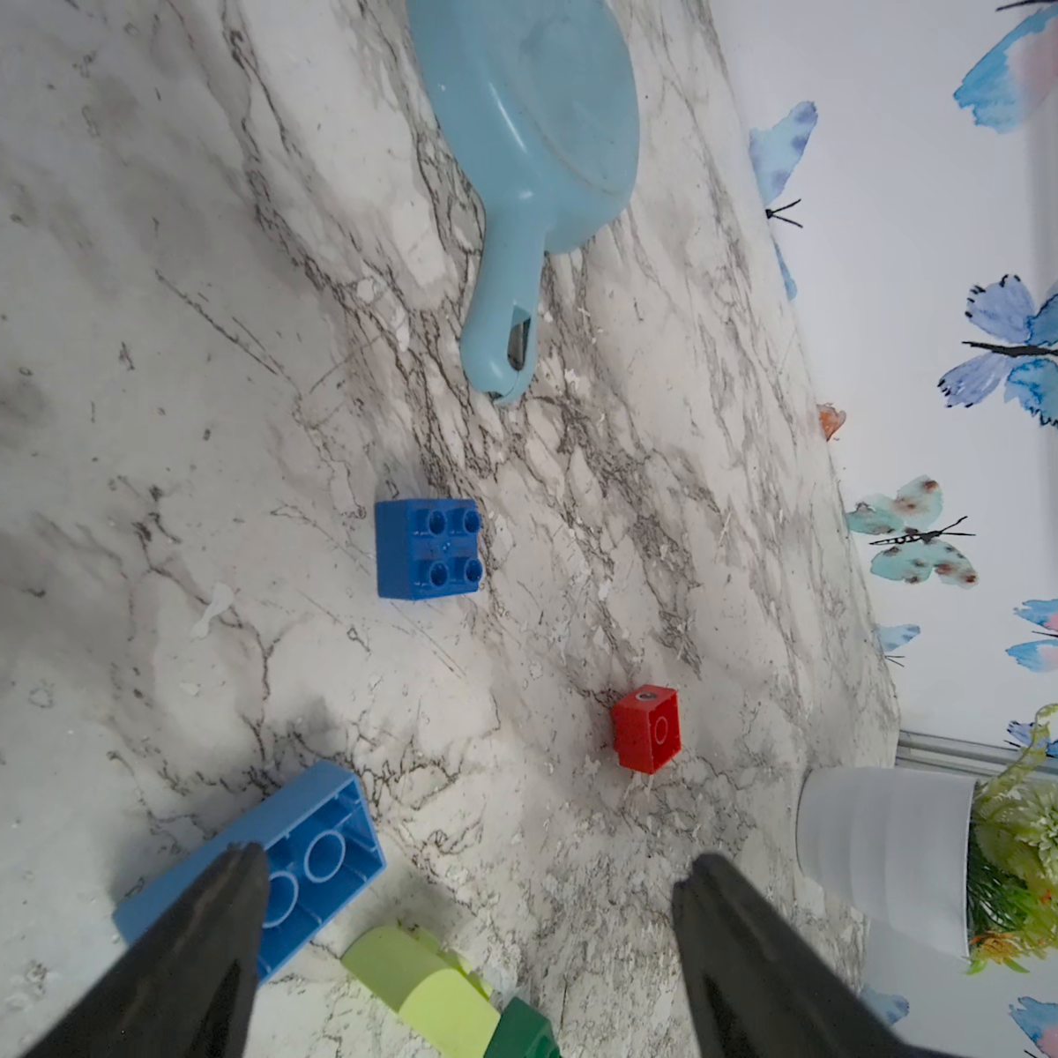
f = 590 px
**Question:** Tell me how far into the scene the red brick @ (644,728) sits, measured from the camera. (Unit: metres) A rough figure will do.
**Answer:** 0.29 metres

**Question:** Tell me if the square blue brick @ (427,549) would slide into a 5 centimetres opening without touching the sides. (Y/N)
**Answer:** Y

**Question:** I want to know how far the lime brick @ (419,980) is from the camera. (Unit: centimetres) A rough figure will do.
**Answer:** 18 centimetres

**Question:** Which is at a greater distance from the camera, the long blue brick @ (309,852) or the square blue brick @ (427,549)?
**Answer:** the square blue brick

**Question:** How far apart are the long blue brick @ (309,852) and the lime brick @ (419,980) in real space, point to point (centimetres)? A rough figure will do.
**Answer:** 6 centimetres

